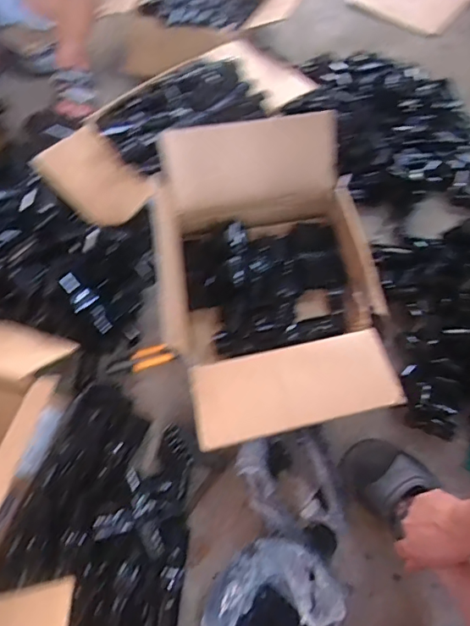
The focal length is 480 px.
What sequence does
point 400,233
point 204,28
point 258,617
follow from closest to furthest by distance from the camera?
point 258,617, point 400,233, point 204,28

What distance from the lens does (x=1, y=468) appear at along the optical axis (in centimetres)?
64.4

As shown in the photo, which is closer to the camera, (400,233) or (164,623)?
(164,623)

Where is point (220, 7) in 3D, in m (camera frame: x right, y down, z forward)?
(-0.038, -0.825, 1.247)

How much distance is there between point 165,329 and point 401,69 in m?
0.974

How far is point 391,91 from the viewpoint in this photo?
3.708 ft

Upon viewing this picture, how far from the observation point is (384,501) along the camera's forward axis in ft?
2.523

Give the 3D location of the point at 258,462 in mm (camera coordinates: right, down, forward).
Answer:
(40, 235, 792)

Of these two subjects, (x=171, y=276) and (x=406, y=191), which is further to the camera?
(x=406, y=191)

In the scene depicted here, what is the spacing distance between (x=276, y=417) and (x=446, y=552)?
0.916ft

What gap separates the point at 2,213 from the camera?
940mm

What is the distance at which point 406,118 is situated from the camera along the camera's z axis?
1.070 meters

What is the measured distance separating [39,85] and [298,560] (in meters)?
1.189

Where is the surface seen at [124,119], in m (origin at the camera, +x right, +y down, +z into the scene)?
(-0.229, -0.406, 1.000)

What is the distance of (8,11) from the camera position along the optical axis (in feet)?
3.983

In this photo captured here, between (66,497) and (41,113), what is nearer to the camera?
(66,497)

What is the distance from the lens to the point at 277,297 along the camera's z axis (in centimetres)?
88.1

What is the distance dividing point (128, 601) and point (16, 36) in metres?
1.347

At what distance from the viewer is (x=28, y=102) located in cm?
121.8

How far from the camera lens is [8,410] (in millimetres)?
891

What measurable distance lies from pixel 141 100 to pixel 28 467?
0.759 meters

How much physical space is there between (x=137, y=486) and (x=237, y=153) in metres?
0.553

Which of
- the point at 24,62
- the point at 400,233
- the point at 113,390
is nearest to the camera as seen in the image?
the point at 113,390
